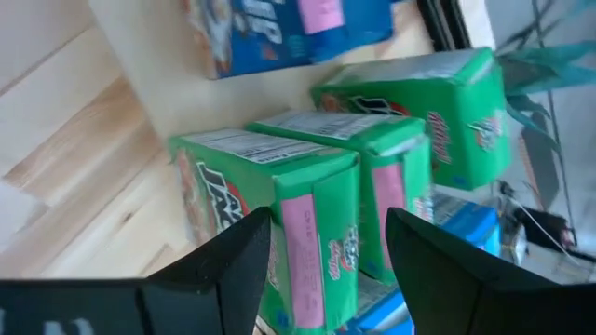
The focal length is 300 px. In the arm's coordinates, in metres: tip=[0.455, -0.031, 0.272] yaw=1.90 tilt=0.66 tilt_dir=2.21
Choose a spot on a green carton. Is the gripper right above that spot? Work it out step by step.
Green carton: pixel (280, 223)
Going straight down, the gripper lands at: (320, 216)
Offset right in the image: about -0.016 m
Offset up in the image: about -0.001 m
Image right, in the arm's axes = (cos(yaw), sin(yaw)) = (cos(1.90), sin(1.90)) = (-0.323, 0.946)
Image up, in the arm's axes = (-sin(yaw), cos(yaw)) = (-0.946, -0.323)
Move = offset right * image right + offset up * image up = -0.016 * (-0.323, 0.946) + (-0.001) * (-0.946, -0.323) = (0.006, -0.015) m
Target = tip + move = (0.455, -0.031) + (0.006, -0.015) = (0.461, -0.046) m
Length of the move = sqrt(0.006^2 + (-0.015)^2) = 0.016 m
Lined up (within 0.02 m)? 0.016 < 0.02, so yes
